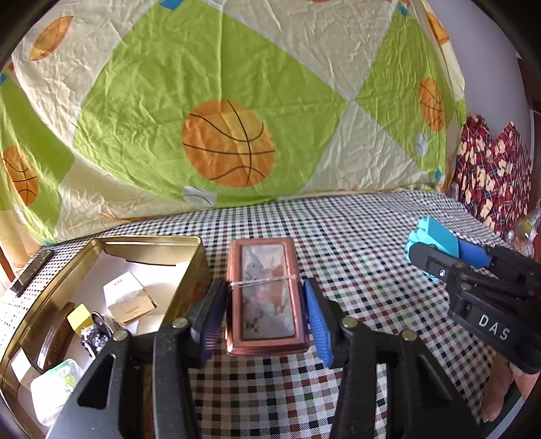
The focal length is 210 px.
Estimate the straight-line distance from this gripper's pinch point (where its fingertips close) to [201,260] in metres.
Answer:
0.102

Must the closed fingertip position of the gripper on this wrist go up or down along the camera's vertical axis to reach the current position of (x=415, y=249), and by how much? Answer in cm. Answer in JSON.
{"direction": "up", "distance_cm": 2.1}

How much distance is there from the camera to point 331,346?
0.219ft

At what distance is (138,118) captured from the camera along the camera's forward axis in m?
0.255

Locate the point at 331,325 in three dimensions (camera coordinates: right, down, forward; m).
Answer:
(0.028, 0.039, 0.076)

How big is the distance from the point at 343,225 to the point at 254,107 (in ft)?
0.810

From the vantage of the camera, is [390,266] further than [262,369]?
Yes

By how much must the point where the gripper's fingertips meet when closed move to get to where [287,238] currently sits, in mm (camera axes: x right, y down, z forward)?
(15, -30, 4)

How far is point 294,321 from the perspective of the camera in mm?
99

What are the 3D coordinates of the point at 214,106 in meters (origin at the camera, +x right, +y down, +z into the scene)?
(-0.080, -0.199, 0.280)

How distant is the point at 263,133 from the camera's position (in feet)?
1.055

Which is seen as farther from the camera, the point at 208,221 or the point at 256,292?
the point at 208,221

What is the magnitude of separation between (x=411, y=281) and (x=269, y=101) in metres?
0.340

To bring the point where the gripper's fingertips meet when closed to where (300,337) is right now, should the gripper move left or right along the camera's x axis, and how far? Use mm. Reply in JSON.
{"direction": "right", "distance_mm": 18}

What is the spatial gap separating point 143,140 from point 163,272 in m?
0.218

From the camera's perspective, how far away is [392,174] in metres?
0.415

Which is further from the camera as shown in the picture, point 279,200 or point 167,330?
point 279,200

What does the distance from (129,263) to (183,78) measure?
0.968 ft

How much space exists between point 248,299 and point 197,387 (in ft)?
0.323

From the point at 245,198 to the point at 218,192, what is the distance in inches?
2.08

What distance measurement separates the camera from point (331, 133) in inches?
13.60

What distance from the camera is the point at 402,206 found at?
37.4 cm

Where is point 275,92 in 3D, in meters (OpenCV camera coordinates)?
(0.019, -0.231, 0.290)

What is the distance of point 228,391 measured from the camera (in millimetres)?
121

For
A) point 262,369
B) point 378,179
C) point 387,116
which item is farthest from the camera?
point 378,179

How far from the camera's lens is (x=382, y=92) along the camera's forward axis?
0.315 meters

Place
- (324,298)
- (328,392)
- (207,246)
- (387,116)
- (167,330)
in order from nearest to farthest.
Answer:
(167,330)
(324,298)
(328,392)
(207,246)
(387,116)
